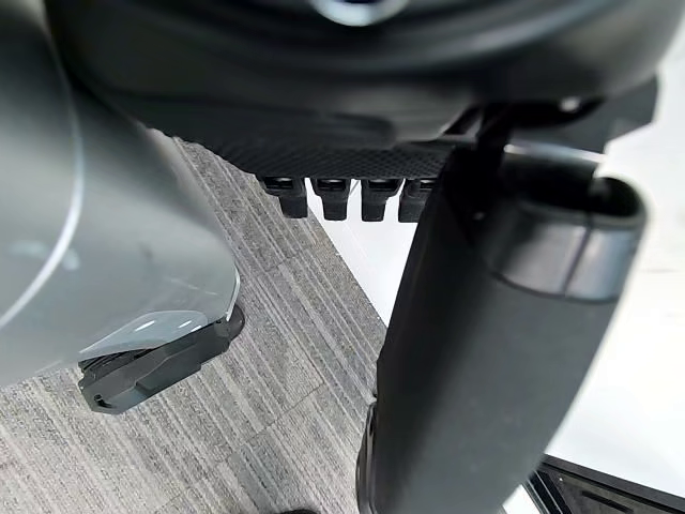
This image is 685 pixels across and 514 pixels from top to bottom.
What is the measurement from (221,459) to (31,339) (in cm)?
58.6

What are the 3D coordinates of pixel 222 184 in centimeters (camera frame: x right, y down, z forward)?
(-27.1, -17.0, 63.5)

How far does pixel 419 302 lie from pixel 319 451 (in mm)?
635

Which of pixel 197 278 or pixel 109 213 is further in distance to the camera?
pixel 197 278

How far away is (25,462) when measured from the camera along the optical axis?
1.559ft

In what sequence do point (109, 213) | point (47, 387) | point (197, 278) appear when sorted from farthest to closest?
point (47, 387) > point (197, 278) > point (109, 213)

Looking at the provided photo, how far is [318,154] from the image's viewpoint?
71 mm

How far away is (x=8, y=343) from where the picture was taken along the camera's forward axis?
0.065m

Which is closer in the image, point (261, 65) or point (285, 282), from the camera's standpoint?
point (261, 65)

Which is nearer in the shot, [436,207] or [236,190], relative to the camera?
[436,207]

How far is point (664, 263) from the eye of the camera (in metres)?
0.193

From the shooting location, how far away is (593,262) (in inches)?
1.57

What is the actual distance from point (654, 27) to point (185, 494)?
0.703 m

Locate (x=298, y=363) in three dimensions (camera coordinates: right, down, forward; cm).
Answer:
(-11.5, 17.8, 60.9)

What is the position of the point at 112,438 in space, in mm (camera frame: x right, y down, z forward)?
(-399, 273, 513)

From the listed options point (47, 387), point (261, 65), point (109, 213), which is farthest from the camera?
point (47, 387)

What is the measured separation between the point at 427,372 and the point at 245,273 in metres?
0.608

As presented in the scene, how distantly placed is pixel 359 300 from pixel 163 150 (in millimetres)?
601

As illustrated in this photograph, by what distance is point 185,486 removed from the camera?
20.57 inches

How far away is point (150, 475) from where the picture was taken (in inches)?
20.23

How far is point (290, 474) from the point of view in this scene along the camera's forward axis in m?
0.567

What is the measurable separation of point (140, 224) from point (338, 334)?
584mm

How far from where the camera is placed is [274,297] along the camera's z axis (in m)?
0.621
